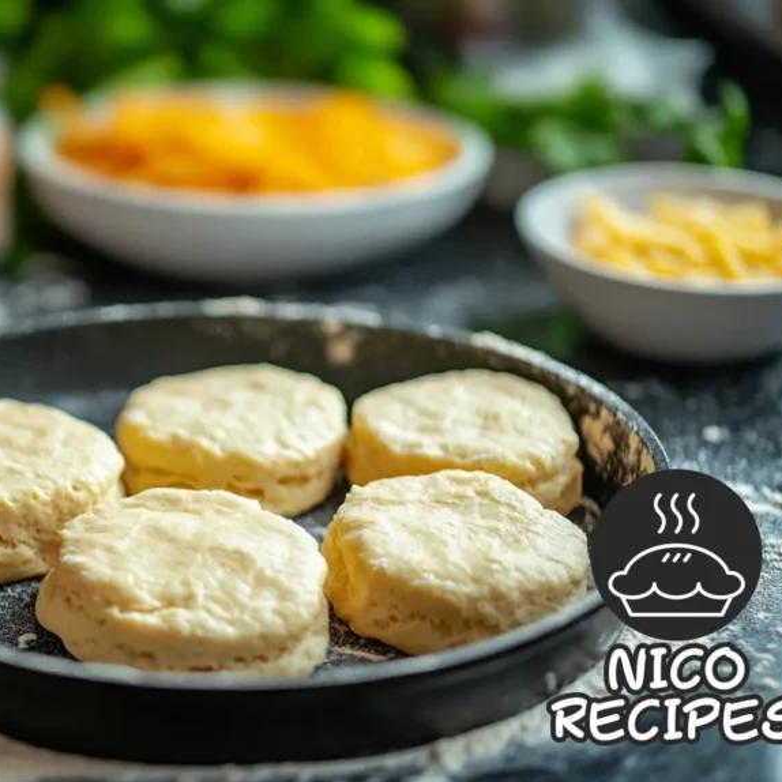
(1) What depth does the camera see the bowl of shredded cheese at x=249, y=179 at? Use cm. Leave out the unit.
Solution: 88.4
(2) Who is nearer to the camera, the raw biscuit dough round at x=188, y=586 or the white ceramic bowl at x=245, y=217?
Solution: raw biscuit dough round
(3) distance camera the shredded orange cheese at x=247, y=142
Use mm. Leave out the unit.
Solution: 899
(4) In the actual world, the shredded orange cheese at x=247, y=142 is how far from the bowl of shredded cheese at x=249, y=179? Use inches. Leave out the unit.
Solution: 0.9
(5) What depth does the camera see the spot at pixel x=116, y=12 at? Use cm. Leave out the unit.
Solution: 99.0
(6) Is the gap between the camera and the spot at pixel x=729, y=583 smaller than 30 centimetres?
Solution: nope
